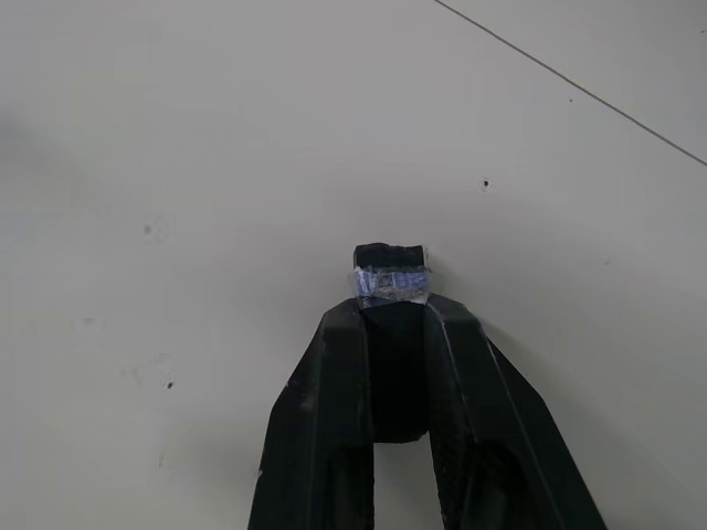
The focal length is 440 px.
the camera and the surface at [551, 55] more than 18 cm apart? no
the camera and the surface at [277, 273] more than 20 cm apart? no
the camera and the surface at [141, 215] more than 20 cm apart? no
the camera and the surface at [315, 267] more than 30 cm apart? no
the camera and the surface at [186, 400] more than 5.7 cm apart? yes
